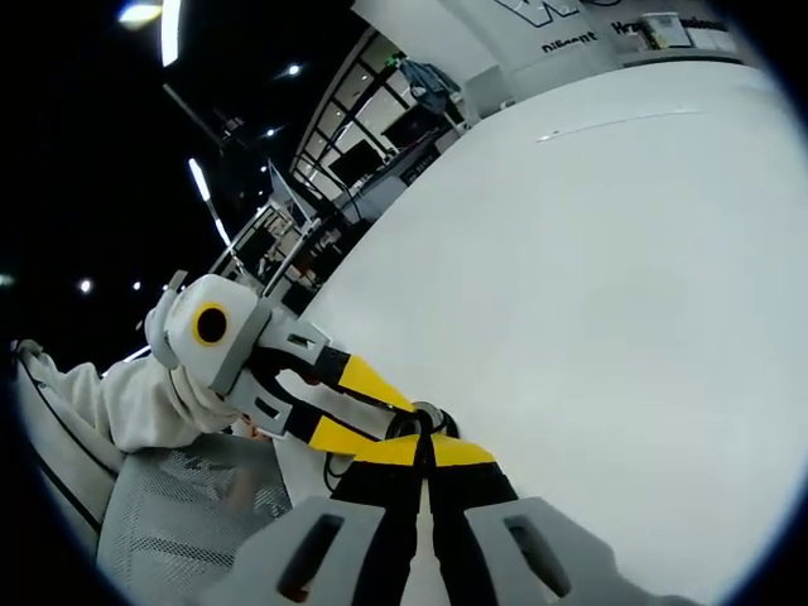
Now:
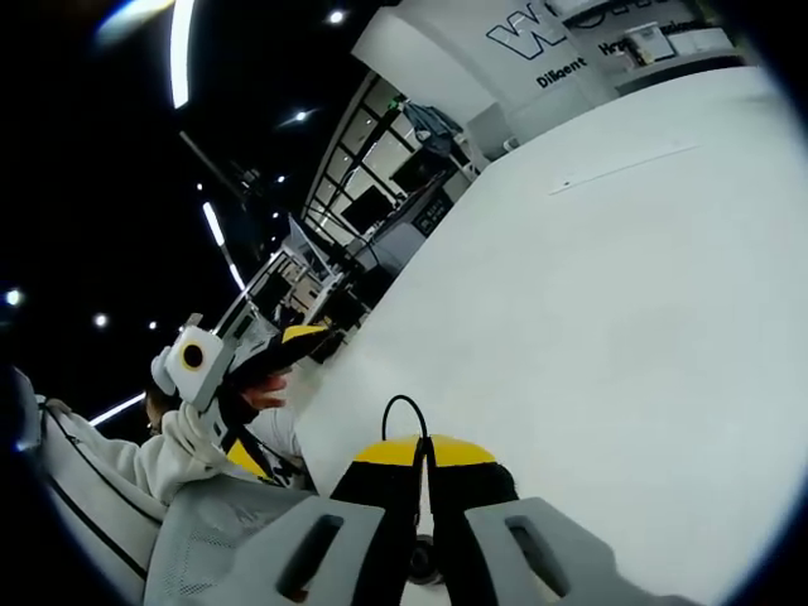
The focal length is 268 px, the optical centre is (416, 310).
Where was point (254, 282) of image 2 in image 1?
[239, 237]
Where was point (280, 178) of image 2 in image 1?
[270, 132]
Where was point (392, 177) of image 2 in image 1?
[383, 132]
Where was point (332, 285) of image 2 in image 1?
[308, 231]
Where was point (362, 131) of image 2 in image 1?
[357, 87]
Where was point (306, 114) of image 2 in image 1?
[299, 67]
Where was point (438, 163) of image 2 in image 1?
[432, 120]
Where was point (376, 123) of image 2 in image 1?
[372, 79]
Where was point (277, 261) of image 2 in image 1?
[263, 216]
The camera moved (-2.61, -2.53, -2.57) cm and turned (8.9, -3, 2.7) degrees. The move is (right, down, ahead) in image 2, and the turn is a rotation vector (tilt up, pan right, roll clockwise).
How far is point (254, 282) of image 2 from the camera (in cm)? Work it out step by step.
Same point in image 1: (239, 237)
Lens distortion: too large to triangulate
Estimated depth ≈ 446.9 cm
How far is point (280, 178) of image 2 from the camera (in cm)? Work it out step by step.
Same point in image 1: (270, 132)
Lens distortion: too large to triangulate
Estimated depth ≈ 349.5 cm
